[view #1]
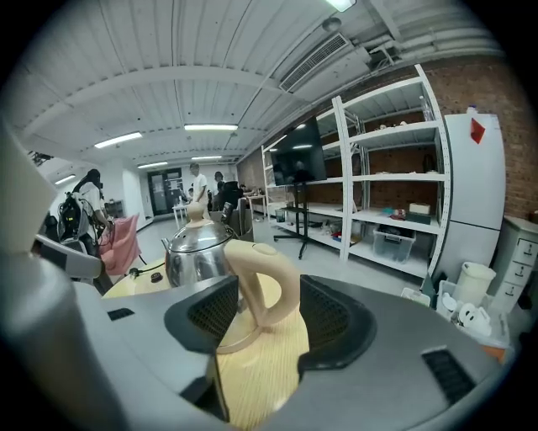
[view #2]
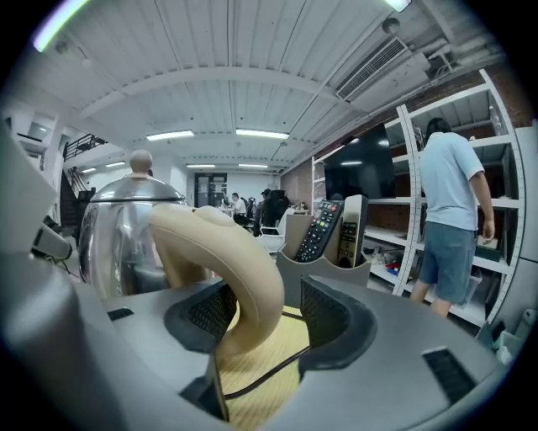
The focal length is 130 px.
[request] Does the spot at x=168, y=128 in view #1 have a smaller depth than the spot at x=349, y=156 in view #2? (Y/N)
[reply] N
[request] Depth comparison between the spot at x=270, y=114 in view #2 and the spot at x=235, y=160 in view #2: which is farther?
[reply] the spot at x=235, y=160 in view #2
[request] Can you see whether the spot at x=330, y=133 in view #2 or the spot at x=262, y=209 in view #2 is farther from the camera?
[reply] the spot at x=330, y=133 in view #2
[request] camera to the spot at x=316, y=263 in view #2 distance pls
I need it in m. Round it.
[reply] approx. 0.2m
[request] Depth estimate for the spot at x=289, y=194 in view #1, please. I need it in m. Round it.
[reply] approx. 2.5m
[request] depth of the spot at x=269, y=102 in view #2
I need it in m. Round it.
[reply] approx. 2.0m
